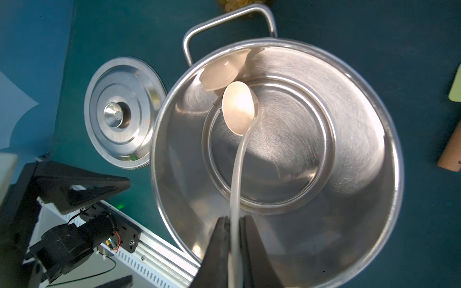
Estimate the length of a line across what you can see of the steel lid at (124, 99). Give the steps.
Physical size ≈ 26.0 cm
Endpoints: (108, 161), (135, 58)
Size in pixels = √((135 − 108)² + (161 − 58)²) = 106 px
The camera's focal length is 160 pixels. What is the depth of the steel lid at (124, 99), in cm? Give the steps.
Depth = focal length × physical size / size in pixels = 160 × 26.0 / 106 = 39.2 cm
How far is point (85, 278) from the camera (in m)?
0.487
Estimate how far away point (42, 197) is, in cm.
16.6
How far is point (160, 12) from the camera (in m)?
0.363
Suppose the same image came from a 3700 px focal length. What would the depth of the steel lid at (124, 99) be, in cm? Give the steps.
Depth = focal length × physical size / size in pixels = 3700 × 26.0 / 106 = 907.5 cm
